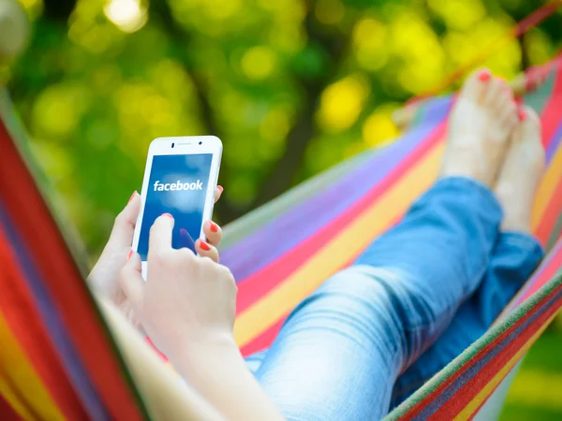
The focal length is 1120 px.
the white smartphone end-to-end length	14 centimetres
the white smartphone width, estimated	6 centimetres
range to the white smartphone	98 centimetres
